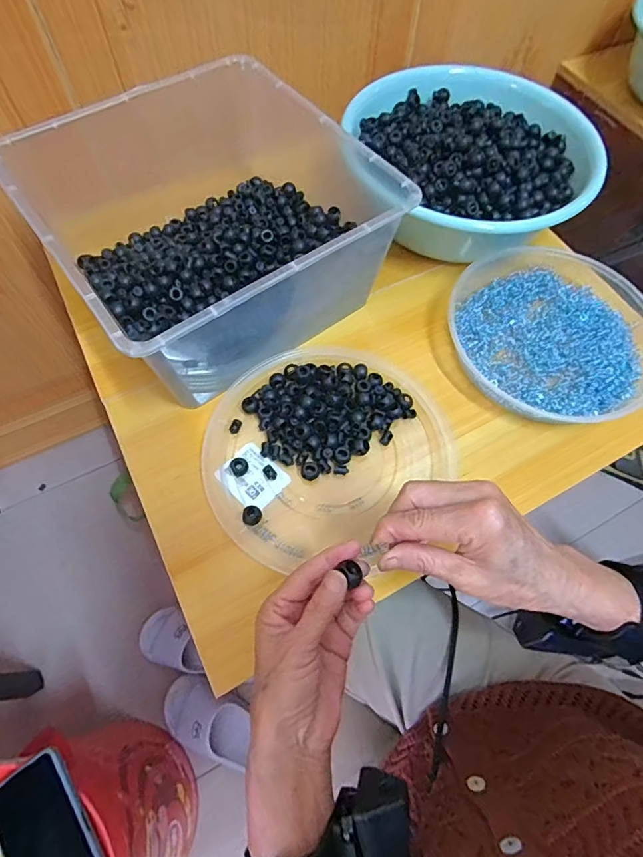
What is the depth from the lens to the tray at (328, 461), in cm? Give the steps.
Edges: (201, 461), (457, 461)
Real size across the view ~ 25.1 cm
Size in pixels = 457 - 201 = 256 px
Focal length ~ 450 px
Distance = focal length * real size / size in pixels = 450 * 25.1 / 256 = 44.1 cm
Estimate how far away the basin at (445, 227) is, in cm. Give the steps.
Edges: (342, 127), (596, 129)
Real size across the view ~ 31.4 cm
Size in pixels = sqrt((596 - 342)**2 + (129 - 127)**2) = 254 px
Distance = focal length * real size / size in pixels = 450 * 31.4 / 254 = 55.6 cm
